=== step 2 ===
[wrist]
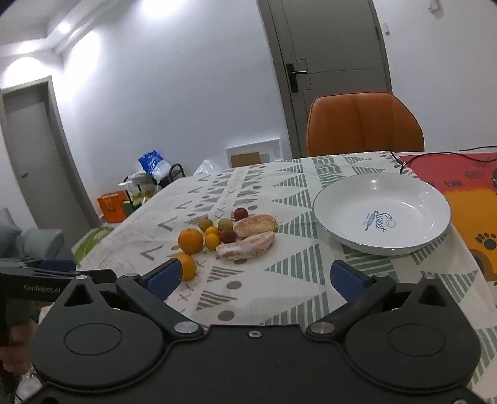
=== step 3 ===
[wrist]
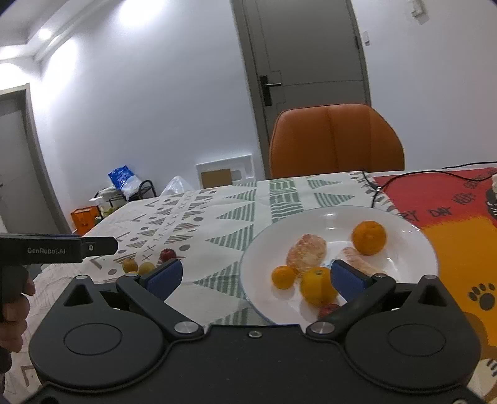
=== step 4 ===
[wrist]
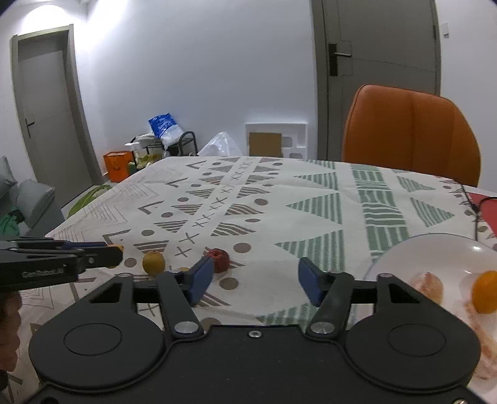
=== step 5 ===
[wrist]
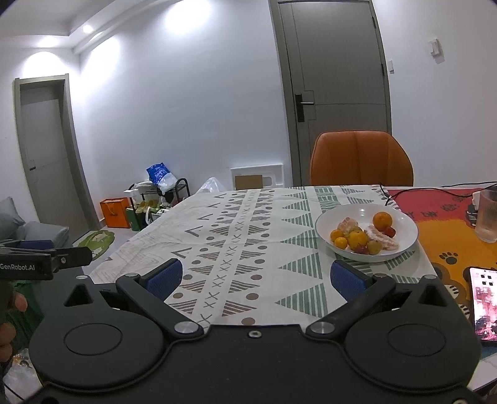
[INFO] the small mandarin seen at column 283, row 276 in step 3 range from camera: 23cm.
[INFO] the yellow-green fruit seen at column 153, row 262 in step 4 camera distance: 21cm.
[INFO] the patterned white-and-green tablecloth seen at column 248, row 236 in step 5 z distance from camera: 51cm.
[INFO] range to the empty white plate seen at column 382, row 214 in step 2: 32cm.
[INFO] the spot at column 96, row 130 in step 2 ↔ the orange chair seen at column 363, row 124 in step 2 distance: 258cm.
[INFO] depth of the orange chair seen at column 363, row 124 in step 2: 80cm.
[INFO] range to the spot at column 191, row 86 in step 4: 165cm.
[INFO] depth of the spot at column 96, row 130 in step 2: 205cm.
